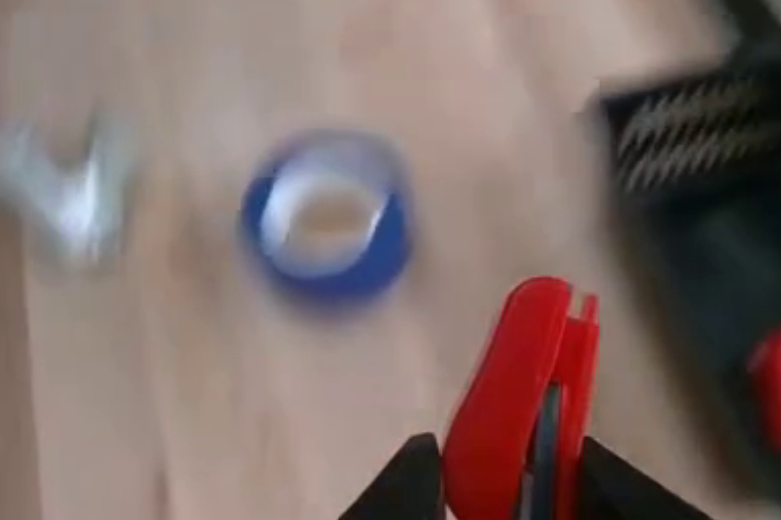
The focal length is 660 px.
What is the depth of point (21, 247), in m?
0.266
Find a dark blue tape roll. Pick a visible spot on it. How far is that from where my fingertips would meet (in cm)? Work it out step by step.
Where the fingertips would meet: pixel (515, 460), depth ≈ 10.9 cm
Dark blue tape roll: pixel (347, 280), depth ≈ 23.5 cm
Ahead = object depth - fingertip depth = 23.5 - 10.9 = 12.6 cm
Right of the fingertips ≈ -4.8 cm
Down from the fingertips ≈ -4.3 cm
Straight-line distance = √(ahead² + right² + down²) = √(12.6² + (-4.8)² + (-4.3)²) = 14.2 cm
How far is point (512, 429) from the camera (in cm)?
9.2
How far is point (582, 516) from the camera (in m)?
0.090
